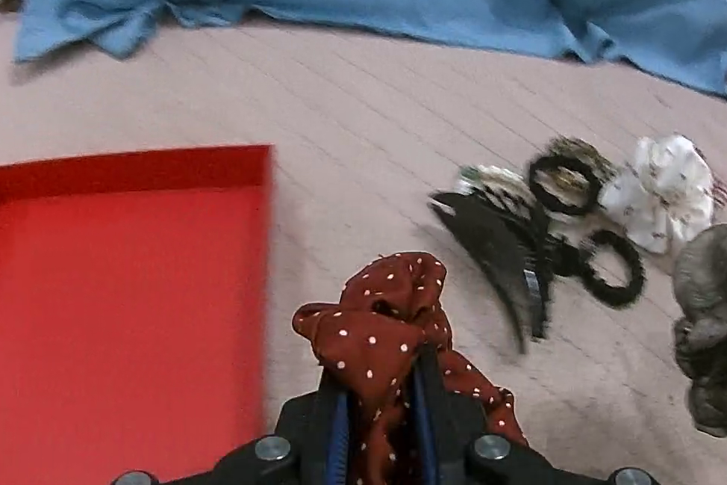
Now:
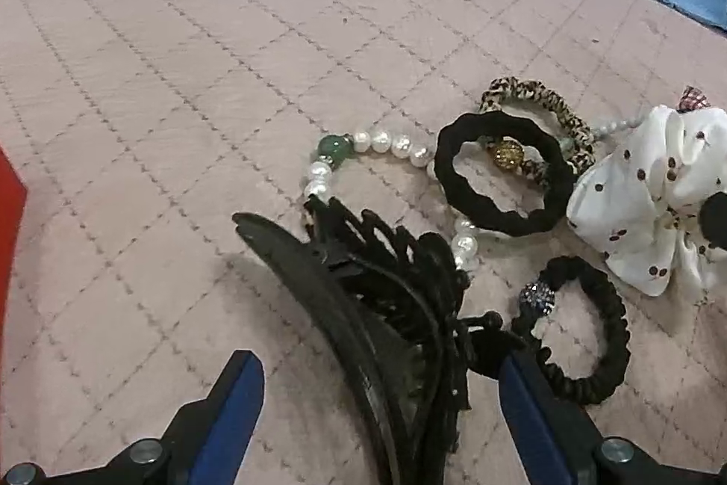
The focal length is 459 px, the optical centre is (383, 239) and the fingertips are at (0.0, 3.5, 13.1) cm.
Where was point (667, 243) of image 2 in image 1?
[661, 218]
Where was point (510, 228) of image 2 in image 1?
[569, 211]
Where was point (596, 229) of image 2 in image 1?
[616, 208]
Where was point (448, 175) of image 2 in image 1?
[532, 185]
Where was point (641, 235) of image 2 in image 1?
[645, 217]
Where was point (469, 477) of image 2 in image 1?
[558, 333]
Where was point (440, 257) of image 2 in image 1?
[536, 215]
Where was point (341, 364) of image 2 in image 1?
[488, 274]
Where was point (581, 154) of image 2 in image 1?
[606, 175]
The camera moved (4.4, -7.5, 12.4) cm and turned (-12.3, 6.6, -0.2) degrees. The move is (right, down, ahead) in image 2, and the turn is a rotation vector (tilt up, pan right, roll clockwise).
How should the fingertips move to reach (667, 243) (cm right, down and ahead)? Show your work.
In image 1: (661, 218)
Lens distortion: large, but it has little effect on this depth
Corrected for the turn = (661, 218) rotated by (12.3, -6.6, 0.2) degrees = (601, 122)
Disparity in y = 122 - 243 = -121 px
Pixels from centre = 122 - 239 = -117 px
Depth = (focal length * move down - pixels from centre * move ahead) / disparity = (459 * (-7.5) - (-117) * 12.4) / (-121) = (-3442.5 - (-1450.8)) / (-121) = -1991.7 / (-121) = 16.5 cm
Right of the camera ≈ 11.9 cm
Down from the camera ≈ 0.2 cm
Offset = (right, down, depth) - fingertips = (11.9, 0.2, 16.5) - (0.0, 3.5, 13.1) = (11.9, -3.3, 3.4) cm
Is that point where the fingertips would close? no
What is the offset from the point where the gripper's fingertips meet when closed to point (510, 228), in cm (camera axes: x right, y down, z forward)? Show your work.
In image 1: (569, 211)
Lens distortion: small
Corrected for the turn = (569, 211) rotated by (12.3, -6.6, 0.2) degrees = (516, 113)
Disparity in y = 113 - 228 = -115 px
Pixels from centre = 113 - 239 = -126 px
Depth = (focal length * move down - pixels from centre * move ahead) / disparity = (459 * (-7.5) - (-126) * 12.4) / (-115) = (-3442.5 - (-1562.4)) / (-115) = -1880.1 / (-115) = 16.3 cm
Right of the camera = (x - centre x) * depth / focal length = (510 - 383) * 16.3 / 459 = 4.5 cm
Down from the camera = (y - centre y) * depth / focal length = (228 - 239) * 16.3 / 459 = -0.4 cm
Offset = (right, down, depth) - fingertips = (4.5, -0.4, 16.3) - (0.0, 3.5, 13.1) = (4.5, -3.9, 3.2) cm
Is that point where the fingertips would close? no
